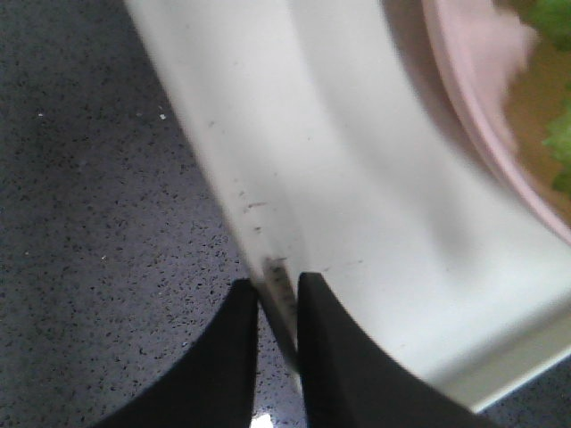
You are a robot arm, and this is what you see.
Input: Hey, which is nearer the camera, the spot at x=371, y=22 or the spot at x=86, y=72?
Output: spot at x=371, y=22
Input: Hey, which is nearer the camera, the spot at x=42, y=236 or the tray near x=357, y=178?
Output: tray near x=357, y=178
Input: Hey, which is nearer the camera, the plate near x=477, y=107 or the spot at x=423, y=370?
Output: plate near x=477, y=107
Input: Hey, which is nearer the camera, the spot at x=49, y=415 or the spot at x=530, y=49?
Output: spot at x=530, y=49
